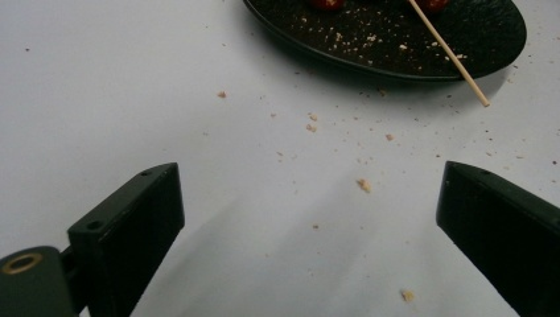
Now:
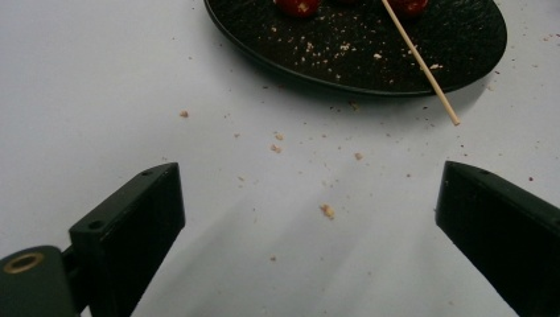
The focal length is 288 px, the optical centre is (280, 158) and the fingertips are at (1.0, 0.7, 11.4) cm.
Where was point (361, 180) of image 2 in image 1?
[391, 158]
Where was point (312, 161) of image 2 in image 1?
[346, 140]
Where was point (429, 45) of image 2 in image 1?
[451, 39]
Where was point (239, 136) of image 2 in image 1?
[276, 116]
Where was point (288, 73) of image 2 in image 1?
[322, 55]
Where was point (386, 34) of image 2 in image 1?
[409, 28]
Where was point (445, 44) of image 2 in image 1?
[467, 38]
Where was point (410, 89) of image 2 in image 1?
[438, 74]
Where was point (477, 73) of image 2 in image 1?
[501, 62]
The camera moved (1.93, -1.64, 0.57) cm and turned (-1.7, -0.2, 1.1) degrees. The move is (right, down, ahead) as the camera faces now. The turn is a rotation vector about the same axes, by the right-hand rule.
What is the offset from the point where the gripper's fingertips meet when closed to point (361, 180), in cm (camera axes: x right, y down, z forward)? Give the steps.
Match in image 1: (391, 158)
Lens distortion: small
Corrected for the turn = (391, 158) rotated by (1.7, 0.2, -1.1) degrees = (392, 147)
Disparity in y = 147 − 180 = -33 px
Pixels from centre = 147 − 158 = -11 px
Depth = (focal length × move down − pixels from centre × move ahead) / disparity = (288 × (-1.64) − (-11) × 0.57) / (-33) = (-472.32 − (-6.27)) / (-33) = -466.05 / (-33) = 14.1 cm
Right of the camera = (x − centre x) × depth / focal length = (361 − 280) × 14.1 / 288 = 4.0 cm
Down from the camera = (y − centre y) × depth / focal length = (180 − 158) × 14.1 / 288 = 1.1 cm
Offset = (right, down, depth) − fingertips = (4.0, 1.1, 14.1) − (1.0, 0.7, 11.4) = (3.0, 0.4, 2.7) cm
If I closed now, would that point be between the fingertips? no
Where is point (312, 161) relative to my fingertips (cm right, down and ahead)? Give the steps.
Match in image 1: (346, 140)
Lens distortion: small
Corrected for the turn = (346, 140) rotated by (1.7, 0.2, -1.1) degrees = (347, 130)
Disparity in x = 347 − 312 = 35 px
Pixels from centre = 347 − 280 = 67 px
Depth = (focal length × move right − pixels from centre × move ahead) / disparity = (288 × 1.93 − 67 × 0.57) / 35 = (555.84 − 38.19) / 35 = 517.65 / 35 = 14.8 cm
Right of the camera = (x − centre x) × depth / focal length = (312 − 280) × 14.8 / 288 = 1.6 cm
Down from the camera = (y − centre y) × depth / focal length = (161 − 158) × 14.8 / 288 = 0.2 cm
Offset = (right, down, depth) − fingertips = (1.6, 0.2, 14.8) − (1.0, 0.7, 11.4) = (0.6, -0.5, 3.4) cm
If I closed now, would that point be between the fingertips? no
